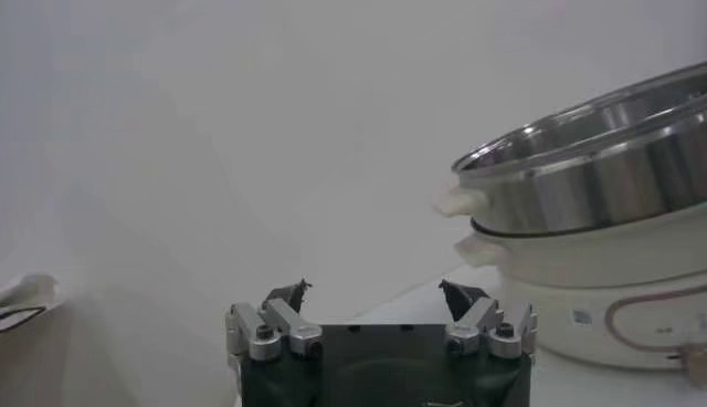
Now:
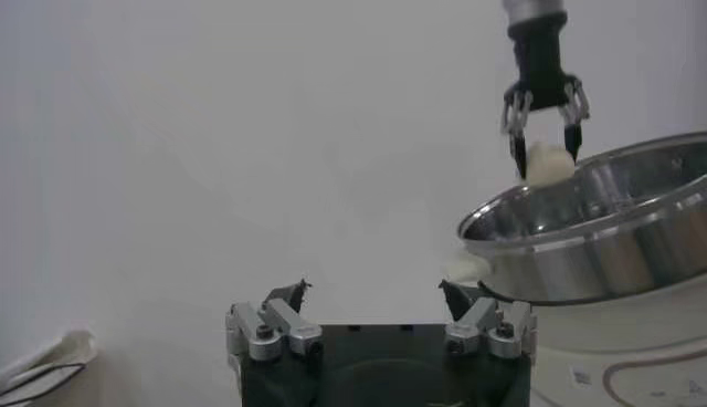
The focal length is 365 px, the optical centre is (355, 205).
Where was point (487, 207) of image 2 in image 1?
[487, 148]
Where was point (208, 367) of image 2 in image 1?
[183, 319]
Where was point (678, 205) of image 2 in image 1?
[699, 117]
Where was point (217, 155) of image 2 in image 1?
[193, 92]
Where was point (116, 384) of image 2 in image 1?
[85, 334]
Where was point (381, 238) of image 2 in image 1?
[369, 189]
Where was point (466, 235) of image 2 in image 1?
[462, 170]
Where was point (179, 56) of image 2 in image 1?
out of view
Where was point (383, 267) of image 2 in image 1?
[370, 220]
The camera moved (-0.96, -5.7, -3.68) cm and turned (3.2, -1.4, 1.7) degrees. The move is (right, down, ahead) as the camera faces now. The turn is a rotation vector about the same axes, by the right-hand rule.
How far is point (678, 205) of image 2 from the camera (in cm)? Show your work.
Same point in image 1: (699, 117)
Lens distortion: small
Without the rotation = (699, 117) rotated by (-3.2, 1.4, -1.7) degrees = (709, 126)
Shift in y = 126 − 205 = -79 px
Pixels from centre = 126 − 205 = -79 px
Depth = (focal length × move down − pixels from centre × move ahead) ÷ shift = (365 × (-5.7) − (-79) × (-3.68)) ÷ (-79) = (-2080.5 − 290.72) ÷ (-79) = -2371.22 ÷ (-79) = 30.0 cm
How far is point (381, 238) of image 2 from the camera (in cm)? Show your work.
Same point in image 1: (369, 189)
Lens distortion: small
Without the rotation = (369, 189) rotated by (-3.2, 1.4, -1.7) degrees = (378, 209)
Shift in y = 209 − 238 = -29 px
Pixels from centre = 209 − 205 = 4 px
Depth = (focal length × move down − pixels from centre × move ahead) ÷ shift = (365 × (-5.7) − 4 × (-3.68)) ÷ (-29) = (-2080.5 − (-14.72)) ÷ (-29) = -2065.78 ÷ (-29) = 71.2 cm
